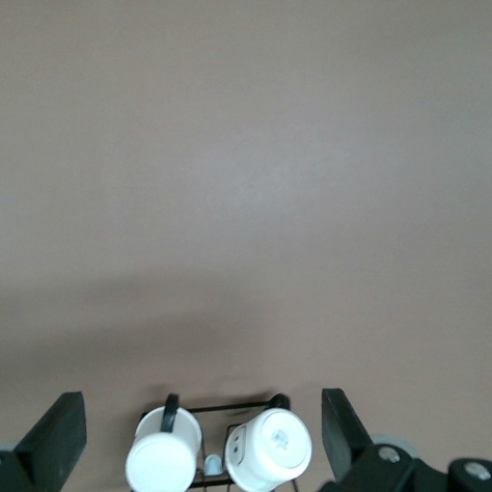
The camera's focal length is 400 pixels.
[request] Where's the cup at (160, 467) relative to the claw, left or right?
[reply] left
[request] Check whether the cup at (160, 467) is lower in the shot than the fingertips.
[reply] yes
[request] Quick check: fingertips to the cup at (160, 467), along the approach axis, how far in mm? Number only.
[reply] 312
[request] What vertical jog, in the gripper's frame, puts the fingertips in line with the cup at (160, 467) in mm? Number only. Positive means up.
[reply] -251
